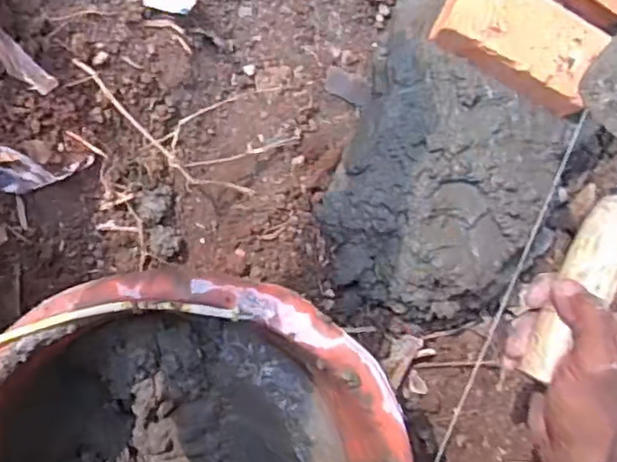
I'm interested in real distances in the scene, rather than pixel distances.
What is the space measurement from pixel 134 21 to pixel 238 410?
32.3 centimetres

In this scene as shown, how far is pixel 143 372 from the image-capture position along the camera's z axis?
463mm

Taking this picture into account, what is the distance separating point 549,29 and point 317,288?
317 millimetres

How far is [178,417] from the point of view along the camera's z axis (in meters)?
0.50

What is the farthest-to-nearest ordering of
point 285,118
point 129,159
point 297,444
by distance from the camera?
point 285,118
point 129,159
point 297,444

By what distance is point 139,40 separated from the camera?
524 mm

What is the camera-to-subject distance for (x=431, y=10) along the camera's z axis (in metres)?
0.59

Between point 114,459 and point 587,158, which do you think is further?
point 587,158

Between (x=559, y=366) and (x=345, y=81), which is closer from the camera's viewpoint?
(x=559, y=366)

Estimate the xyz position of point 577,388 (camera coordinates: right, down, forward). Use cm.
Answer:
(15.5, 9.0, 39.7)

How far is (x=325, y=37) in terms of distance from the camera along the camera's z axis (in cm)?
62.0

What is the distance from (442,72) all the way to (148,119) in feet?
0.88

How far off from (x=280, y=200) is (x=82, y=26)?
9.11 inches

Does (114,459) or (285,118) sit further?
(285,118)

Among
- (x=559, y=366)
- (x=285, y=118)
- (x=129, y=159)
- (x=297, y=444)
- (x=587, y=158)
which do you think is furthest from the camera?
(x=587, y=158)

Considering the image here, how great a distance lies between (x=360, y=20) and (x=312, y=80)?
0.09 meters

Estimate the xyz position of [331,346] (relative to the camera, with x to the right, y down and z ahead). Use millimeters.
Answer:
(14, 74, 422)

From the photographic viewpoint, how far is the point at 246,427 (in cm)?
50.1

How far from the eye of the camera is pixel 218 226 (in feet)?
1.96

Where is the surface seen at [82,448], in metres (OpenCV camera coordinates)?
(-0.172, 0.164, 0.489)

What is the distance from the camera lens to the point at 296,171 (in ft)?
1.99

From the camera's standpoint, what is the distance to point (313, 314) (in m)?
0.42

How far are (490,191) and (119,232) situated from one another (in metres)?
0.34
